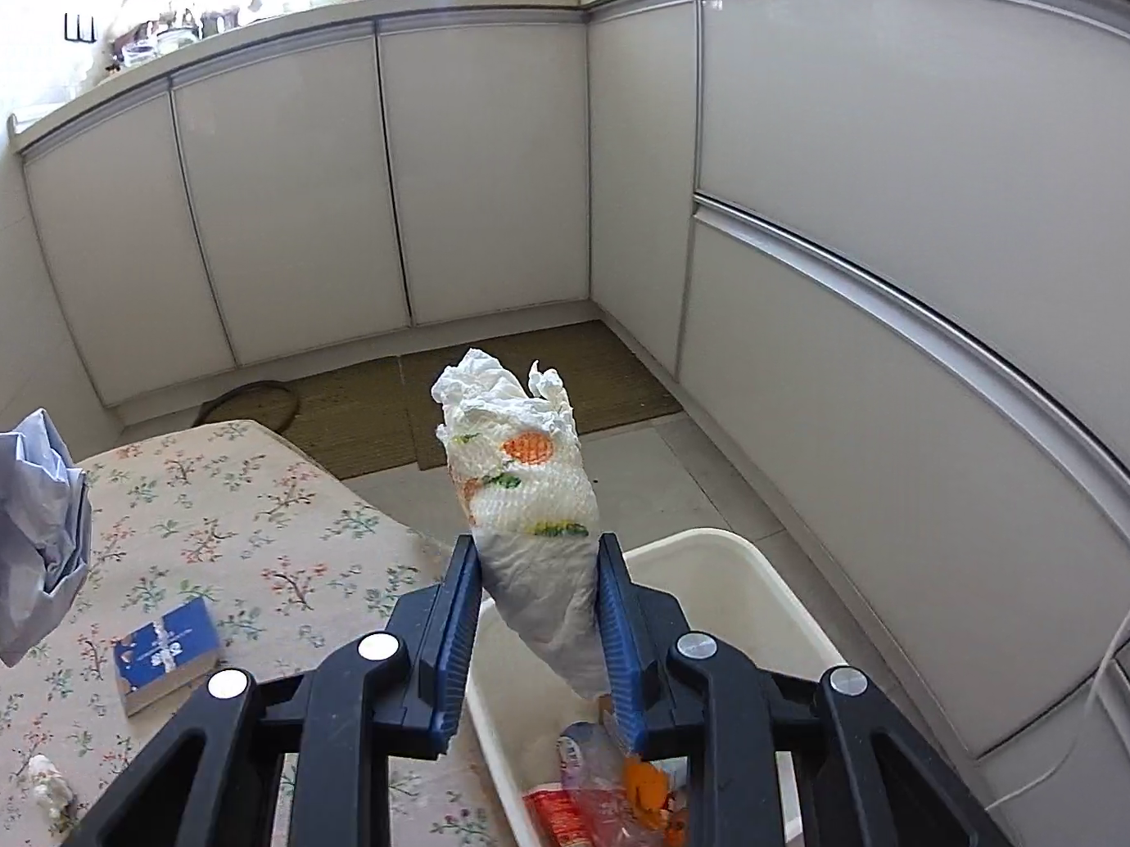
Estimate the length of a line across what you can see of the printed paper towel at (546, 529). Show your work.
True size ≈ 2.8 cm
Opposite edges: (479, 551), (598, 513)
Size in the image = sqrt((598 - 479)^2 + (551 - 513)^2) = 125 px
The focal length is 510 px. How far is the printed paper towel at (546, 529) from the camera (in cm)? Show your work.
Depth = focal length * true size / size in the image = 510 * 2.8 / 125 = 11.4 cm
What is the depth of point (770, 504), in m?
0.697
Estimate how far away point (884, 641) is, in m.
0.441
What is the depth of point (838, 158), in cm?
37.7
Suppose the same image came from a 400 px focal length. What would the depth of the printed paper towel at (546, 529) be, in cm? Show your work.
Depth = focal length * true size / size in the image = 400 * 2.8 / 125 = 9.0 cm
